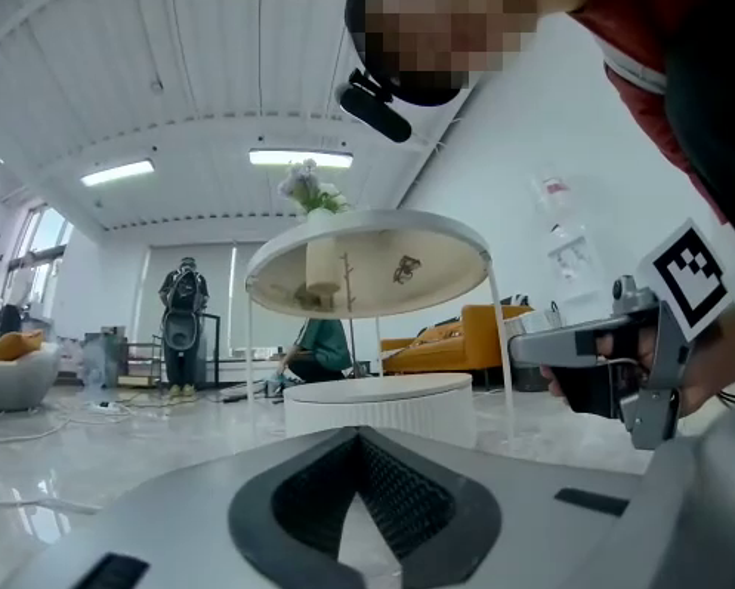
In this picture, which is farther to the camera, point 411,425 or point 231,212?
point 231,212

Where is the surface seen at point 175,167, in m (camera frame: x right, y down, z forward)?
(-2.440, -1.710, 2.152)

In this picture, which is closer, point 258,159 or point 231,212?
point 258,159

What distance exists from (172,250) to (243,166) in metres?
2.026

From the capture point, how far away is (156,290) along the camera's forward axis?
2.791 meters

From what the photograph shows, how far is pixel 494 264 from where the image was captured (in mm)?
1854

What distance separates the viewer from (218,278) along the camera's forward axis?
3.244m

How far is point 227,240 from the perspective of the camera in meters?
3.319

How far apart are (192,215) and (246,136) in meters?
1.847

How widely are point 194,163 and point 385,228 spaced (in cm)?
332.2

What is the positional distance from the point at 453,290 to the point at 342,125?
255.2cm

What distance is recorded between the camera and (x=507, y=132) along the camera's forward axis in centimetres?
157.0

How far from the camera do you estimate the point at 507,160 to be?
162.3cm

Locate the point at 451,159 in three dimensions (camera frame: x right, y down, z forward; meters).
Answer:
(0.964, -1.555, 2.316)

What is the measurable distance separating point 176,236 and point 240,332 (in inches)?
79.43

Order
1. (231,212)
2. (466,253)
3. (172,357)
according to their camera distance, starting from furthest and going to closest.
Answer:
(231,212) > (172,357) > (466,253)

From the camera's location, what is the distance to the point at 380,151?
105.32 inches

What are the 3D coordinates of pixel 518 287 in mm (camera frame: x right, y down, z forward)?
(1197, -71, 1609)

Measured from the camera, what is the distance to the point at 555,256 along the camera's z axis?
3.502ft

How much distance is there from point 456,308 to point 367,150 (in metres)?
2.218

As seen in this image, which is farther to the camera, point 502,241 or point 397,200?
point 397,200

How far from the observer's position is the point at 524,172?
4.883 ft

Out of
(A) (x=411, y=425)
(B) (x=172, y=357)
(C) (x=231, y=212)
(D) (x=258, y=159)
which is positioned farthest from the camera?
(C) (x=231, y=212)
